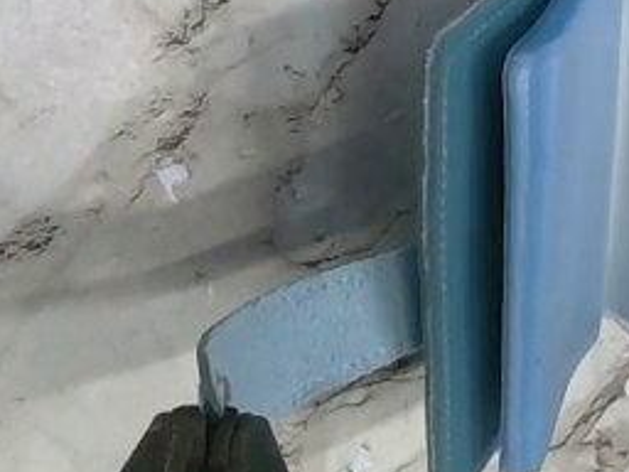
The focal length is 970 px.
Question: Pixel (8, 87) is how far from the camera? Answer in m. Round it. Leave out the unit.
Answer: 0.16

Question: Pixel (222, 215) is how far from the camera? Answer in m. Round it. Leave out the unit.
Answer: 0.19

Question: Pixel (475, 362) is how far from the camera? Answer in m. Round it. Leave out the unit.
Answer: 0.18

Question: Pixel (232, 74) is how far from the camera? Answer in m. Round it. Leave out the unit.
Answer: 0.18

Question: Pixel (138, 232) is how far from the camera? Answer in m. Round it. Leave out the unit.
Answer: 0.18

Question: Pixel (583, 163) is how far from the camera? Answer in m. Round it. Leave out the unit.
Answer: 0.18

